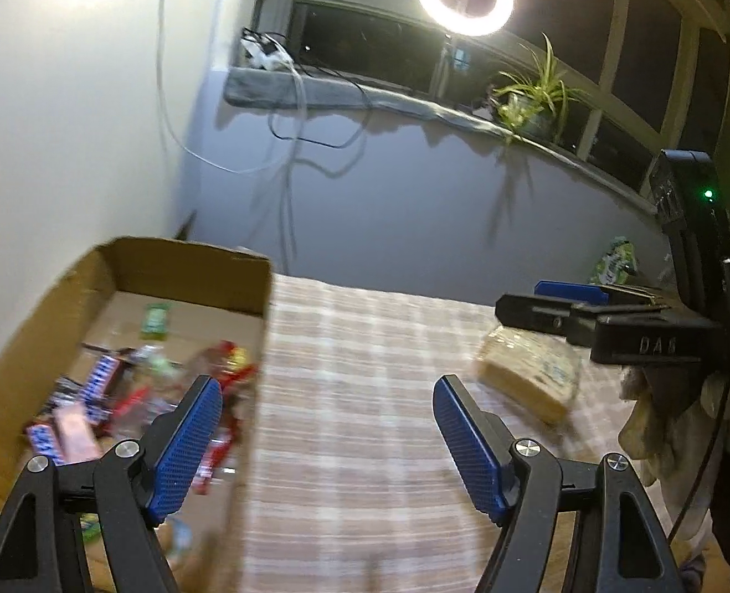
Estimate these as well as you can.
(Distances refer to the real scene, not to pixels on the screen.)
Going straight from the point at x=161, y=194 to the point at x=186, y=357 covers thirty-eight centimetres.
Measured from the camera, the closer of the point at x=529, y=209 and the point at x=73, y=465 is the point at x=73, y=465.
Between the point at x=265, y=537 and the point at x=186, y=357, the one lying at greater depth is the point at x=186, y=357.
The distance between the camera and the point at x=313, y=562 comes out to fifteen centimetres.
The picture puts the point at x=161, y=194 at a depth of forty-eight centimetres.
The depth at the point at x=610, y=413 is thirty-one centimetres.
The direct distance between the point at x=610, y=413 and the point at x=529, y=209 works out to fifty-nine centimetres.
